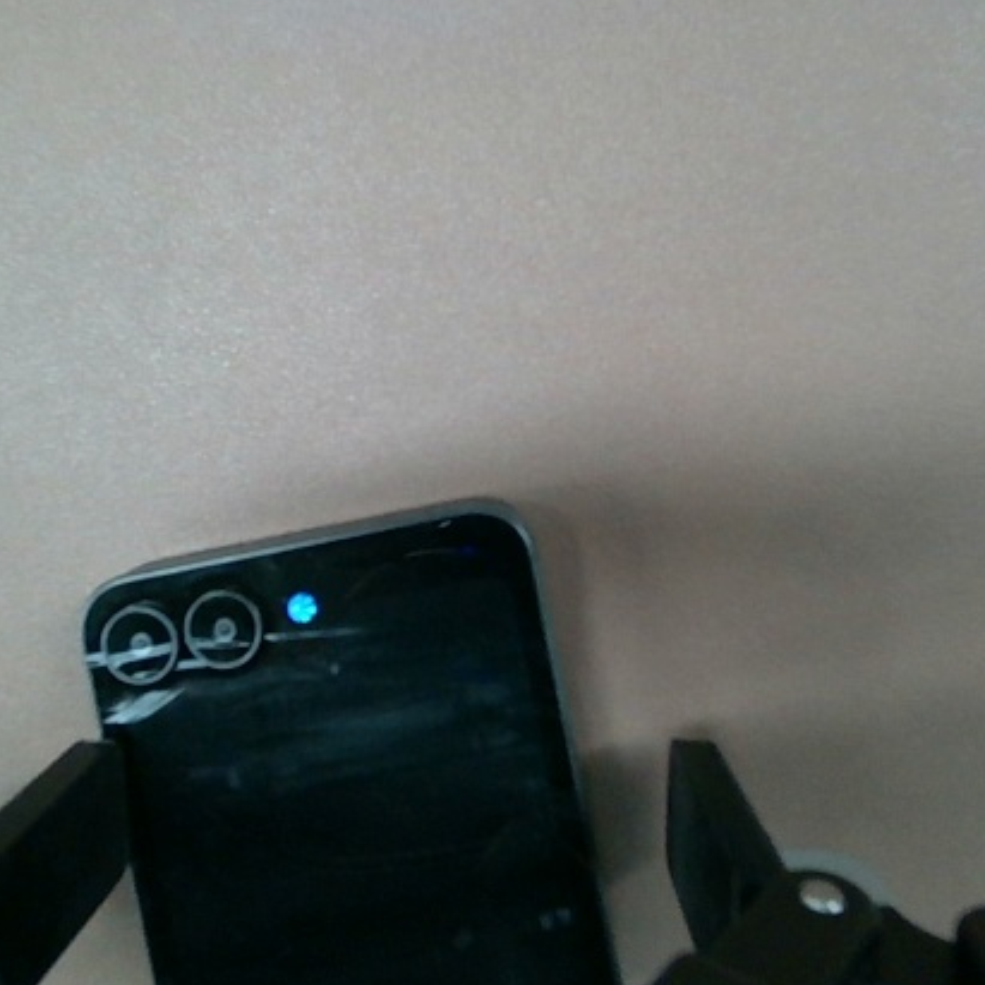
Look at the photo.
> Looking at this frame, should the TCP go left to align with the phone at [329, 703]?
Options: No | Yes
Yes
